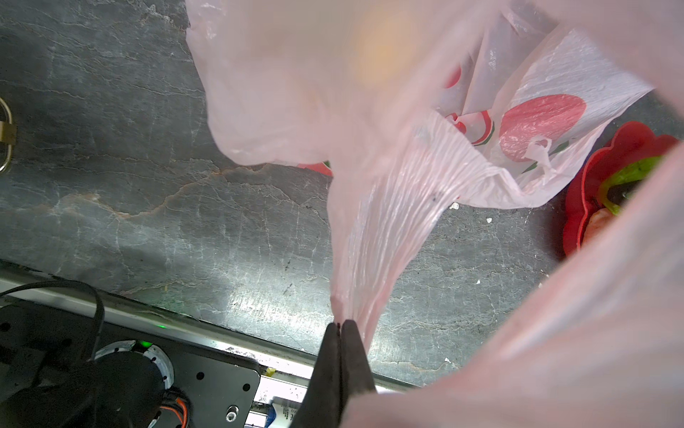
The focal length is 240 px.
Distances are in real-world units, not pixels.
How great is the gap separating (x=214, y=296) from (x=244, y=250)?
0.046 m

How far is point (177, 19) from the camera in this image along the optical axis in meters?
0.223

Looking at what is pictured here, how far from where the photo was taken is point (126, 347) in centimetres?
18.7

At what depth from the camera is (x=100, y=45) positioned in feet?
0.684

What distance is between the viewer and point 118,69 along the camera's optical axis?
0.211 meters

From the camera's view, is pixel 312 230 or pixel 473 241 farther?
pixel 473 241

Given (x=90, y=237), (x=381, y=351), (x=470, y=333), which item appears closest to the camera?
(x=90, y=237)

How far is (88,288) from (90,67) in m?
0.174

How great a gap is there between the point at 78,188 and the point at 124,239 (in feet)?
0.174

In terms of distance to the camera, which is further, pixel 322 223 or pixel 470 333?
pixel 470 333

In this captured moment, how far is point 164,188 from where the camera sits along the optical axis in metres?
0.215

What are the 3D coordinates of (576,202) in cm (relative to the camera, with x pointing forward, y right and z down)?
(29.1, 28.6, 0.0)

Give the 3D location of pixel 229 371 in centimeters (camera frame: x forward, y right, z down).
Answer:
(21.1, -9.9, 13.9)

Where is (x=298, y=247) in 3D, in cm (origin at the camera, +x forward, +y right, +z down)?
(24.0, -4.4, 4.1)

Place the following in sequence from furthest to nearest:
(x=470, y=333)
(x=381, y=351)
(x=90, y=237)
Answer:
1. (x=470, y=333)
2. (x=381, y=351)
3. (x=90, y=237)

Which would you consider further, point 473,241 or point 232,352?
point 473,241

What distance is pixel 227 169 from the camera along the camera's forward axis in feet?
0.747

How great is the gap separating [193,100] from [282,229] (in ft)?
0.458

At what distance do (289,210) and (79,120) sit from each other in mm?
187

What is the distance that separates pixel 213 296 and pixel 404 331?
199 millimetres

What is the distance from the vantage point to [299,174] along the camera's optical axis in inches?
9.58

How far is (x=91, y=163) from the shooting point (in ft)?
0.664

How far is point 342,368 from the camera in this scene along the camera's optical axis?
0.228 ft
